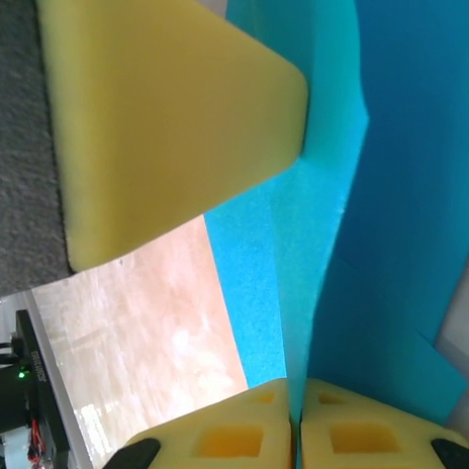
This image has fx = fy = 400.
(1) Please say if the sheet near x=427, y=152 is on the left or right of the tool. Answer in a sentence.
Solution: Relative to my fingers, the sheet near x=427, y=152 is on my right.
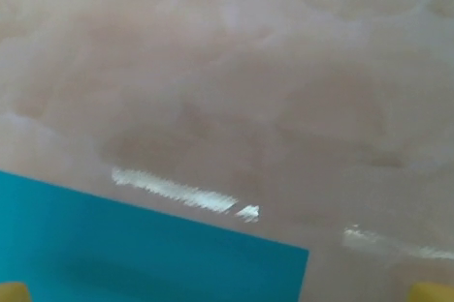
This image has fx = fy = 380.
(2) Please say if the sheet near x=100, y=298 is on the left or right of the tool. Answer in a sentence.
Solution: Relative to my fingers, the sheet near x=100, y=298 is on my left.
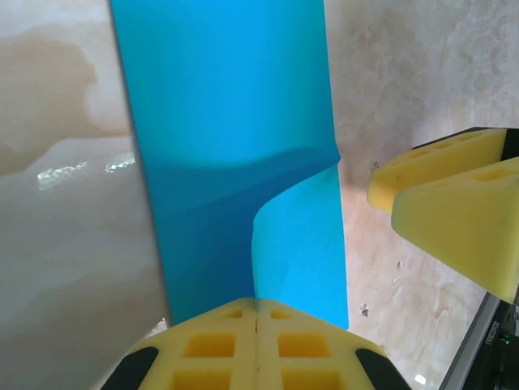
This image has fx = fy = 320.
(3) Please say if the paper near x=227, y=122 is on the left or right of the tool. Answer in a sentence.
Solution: Relative to my fingers, the paper near x=227, y=122 is on my left.
